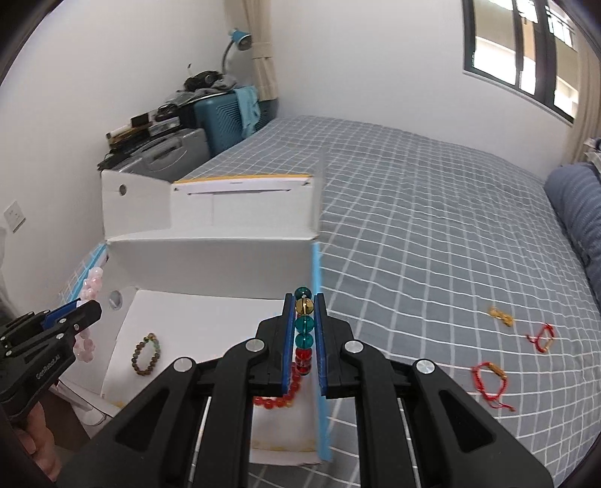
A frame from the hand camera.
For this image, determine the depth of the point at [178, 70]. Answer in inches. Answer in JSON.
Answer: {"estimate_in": 29.5}
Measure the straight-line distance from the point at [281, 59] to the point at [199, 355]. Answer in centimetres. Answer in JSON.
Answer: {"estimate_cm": 133.1}
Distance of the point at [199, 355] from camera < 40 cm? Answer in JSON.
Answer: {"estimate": true}
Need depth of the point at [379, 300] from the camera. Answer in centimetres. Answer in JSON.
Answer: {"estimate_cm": 33.5}
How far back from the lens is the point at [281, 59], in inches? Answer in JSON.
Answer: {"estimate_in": 37.2}
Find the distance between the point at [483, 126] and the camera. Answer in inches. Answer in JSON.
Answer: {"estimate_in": 29.4}
